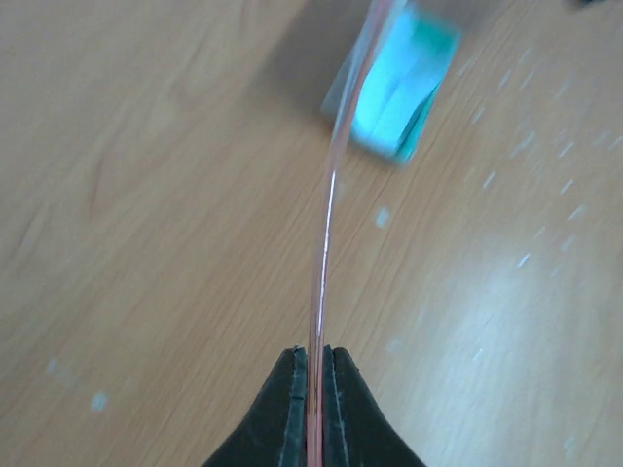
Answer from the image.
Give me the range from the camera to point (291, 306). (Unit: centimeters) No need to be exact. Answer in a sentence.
The distance between the lens and point (291, 306) is 26 centimeters.
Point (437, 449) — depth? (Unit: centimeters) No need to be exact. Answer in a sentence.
Relative to the camera, point (437, 449) sits at a depth of 25 centimeters.
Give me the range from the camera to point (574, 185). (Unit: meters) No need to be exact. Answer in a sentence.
Point (574, 185) appears at a camera distance of 0.37 meters.
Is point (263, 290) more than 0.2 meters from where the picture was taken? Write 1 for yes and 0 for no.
1
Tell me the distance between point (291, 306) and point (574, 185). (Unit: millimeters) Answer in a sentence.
Point (574, 185) lies at a distance from point (291, 306) of about 306 millimeters.
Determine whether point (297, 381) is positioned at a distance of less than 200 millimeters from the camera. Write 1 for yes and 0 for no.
1
